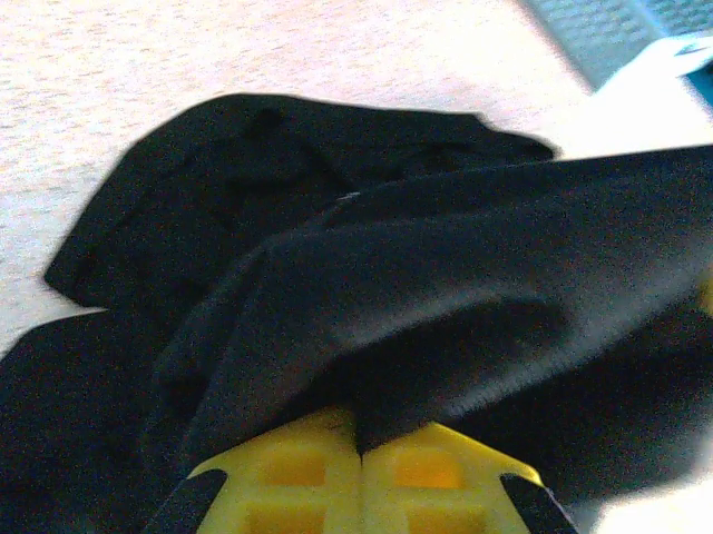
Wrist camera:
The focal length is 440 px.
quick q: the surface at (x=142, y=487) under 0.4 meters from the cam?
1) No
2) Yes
2)

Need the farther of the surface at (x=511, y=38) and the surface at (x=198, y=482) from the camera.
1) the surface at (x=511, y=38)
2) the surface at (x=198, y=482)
1)

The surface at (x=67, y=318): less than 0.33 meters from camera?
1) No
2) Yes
2)

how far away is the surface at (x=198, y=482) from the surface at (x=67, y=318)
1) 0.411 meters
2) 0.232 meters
2)

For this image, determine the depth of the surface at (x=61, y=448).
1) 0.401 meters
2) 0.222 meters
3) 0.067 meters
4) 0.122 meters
2)

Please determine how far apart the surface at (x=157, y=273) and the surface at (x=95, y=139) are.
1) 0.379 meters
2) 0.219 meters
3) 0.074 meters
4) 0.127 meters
4)

